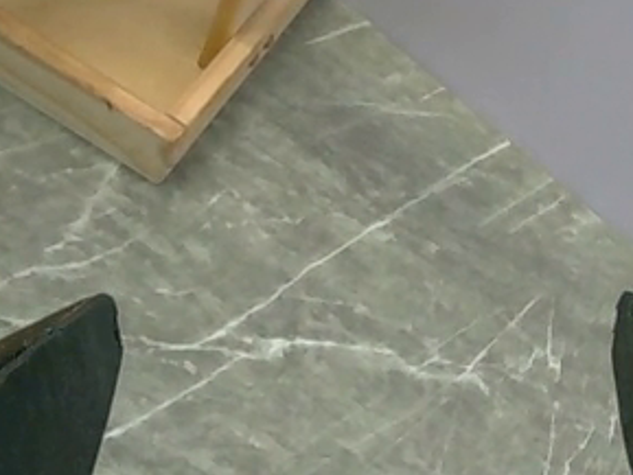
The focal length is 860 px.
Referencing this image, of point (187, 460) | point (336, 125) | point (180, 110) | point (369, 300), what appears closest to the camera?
point (187, 460)

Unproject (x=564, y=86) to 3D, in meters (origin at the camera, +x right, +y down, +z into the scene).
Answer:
(0.185, -0.113, 0.629)

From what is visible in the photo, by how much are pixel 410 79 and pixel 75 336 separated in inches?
22.72

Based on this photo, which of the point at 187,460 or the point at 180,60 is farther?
the point at 180,60

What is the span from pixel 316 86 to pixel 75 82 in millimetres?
192

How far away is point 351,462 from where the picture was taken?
53.0 centimetres

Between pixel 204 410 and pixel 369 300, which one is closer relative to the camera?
pixel 204 410

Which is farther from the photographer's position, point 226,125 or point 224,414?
point 226,125

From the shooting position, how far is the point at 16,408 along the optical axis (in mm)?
115

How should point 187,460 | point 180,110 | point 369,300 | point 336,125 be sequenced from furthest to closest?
point 336,125
point 369,300
point 180,110
point 187,460

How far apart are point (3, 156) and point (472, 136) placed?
344 millimetres

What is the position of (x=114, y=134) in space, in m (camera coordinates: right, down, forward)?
(-0.124, -0.064, 0.544)

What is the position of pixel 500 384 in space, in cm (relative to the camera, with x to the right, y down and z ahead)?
(12.7, 10.1, 59.0)

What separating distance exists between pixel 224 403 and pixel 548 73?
0.335 metres

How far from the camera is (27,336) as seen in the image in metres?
0.129

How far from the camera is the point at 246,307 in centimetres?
55.2

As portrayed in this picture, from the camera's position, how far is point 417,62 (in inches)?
27.32

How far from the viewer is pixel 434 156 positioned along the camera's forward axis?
25.86 inches

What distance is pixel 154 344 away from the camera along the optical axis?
52.2cm

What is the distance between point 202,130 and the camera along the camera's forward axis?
58.3 cm

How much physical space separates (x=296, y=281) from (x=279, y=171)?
8.2 centimetres

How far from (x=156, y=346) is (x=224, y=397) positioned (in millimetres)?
50

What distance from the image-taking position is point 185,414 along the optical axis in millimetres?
510
